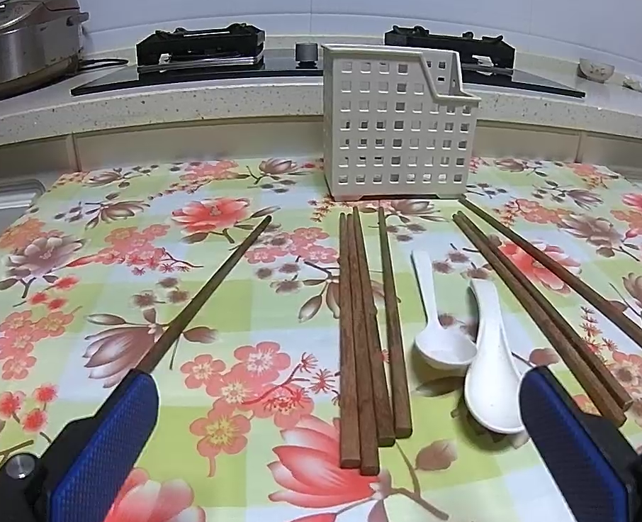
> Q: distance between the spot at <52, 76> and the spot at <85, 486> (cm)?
92.1
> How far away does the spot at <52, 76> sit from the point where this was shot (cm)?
71.5
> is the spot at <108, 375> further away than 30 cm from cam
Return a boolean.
false
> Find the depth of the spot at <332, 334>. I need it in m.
0.257
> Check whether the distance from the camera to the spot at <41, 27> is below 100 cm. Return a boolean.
true
